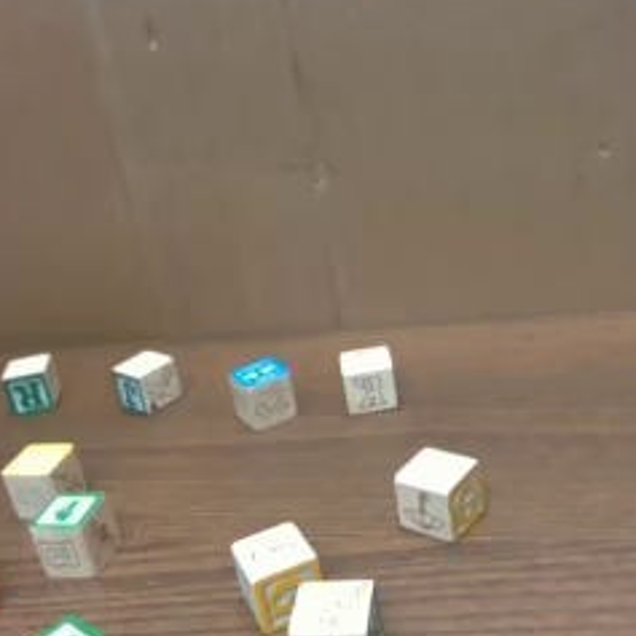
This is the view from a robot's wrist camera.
distance from camera to the green-faced cube at pixel (73,532)? Report lengths in inches.
That's 16.4 in.
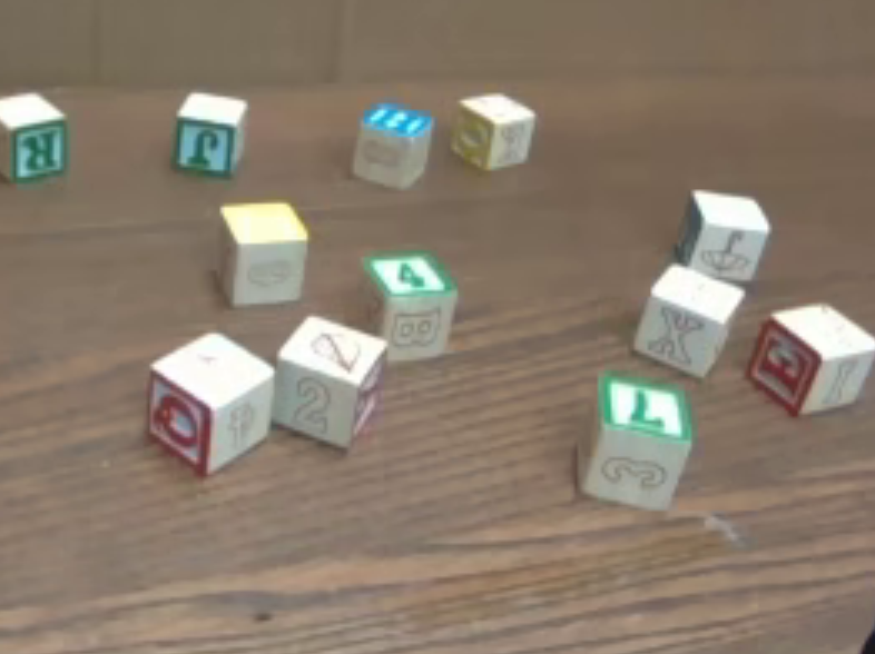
distance from camera to the wooden cube at pixel (215,385)? Report lengths in inches.
That's 13.8 in.
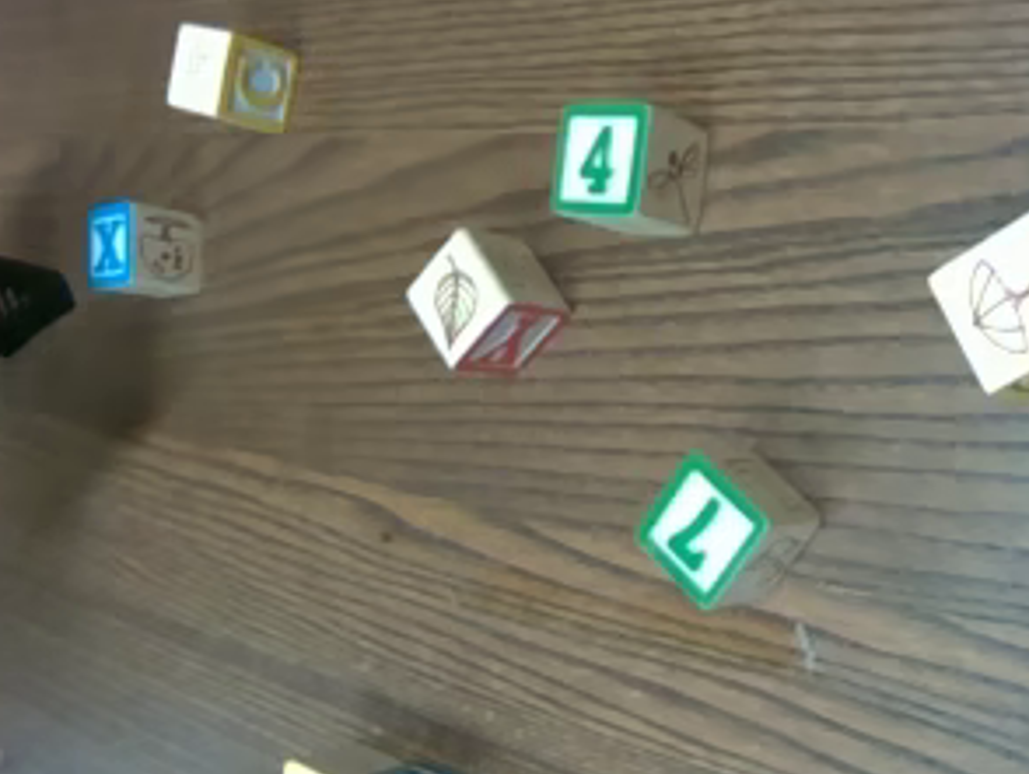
distance from camera to the green-faced cube at pixel (631,148)? Report lengths in inches.
That's 11.6 in.
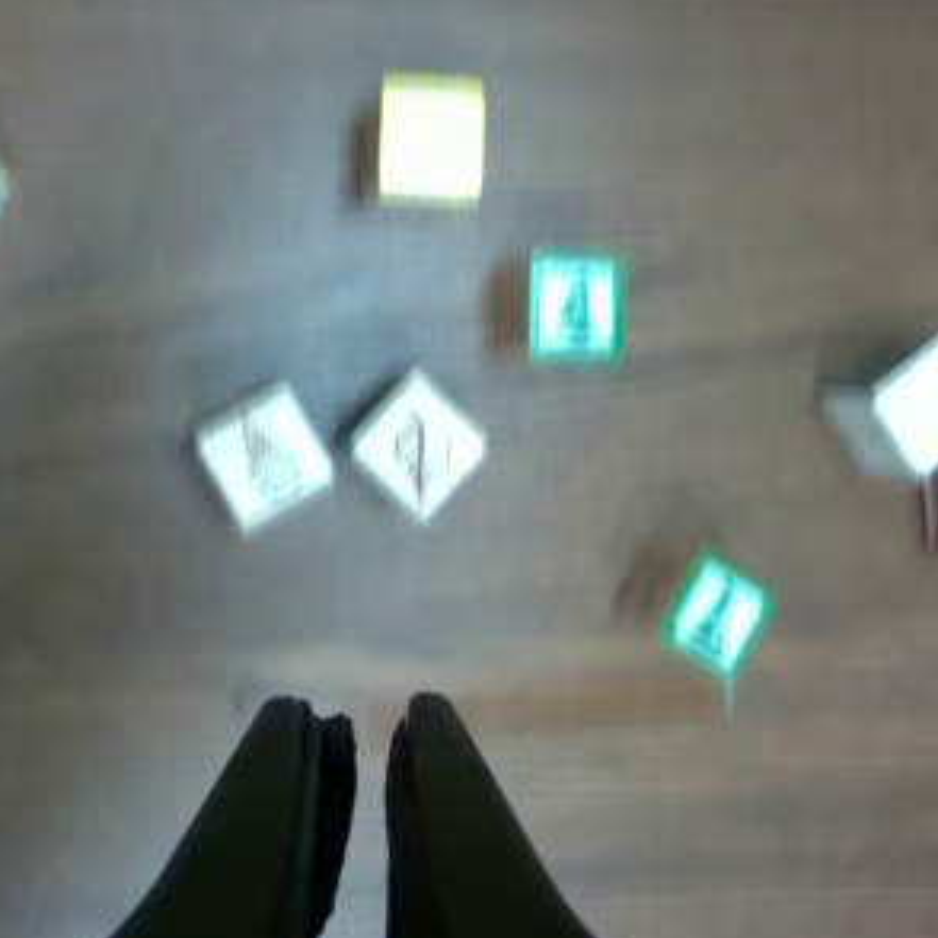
distance from camera to the yellow-sided cube at pixel (432,110)? Report lengths in inches.
That's 11.6 in.
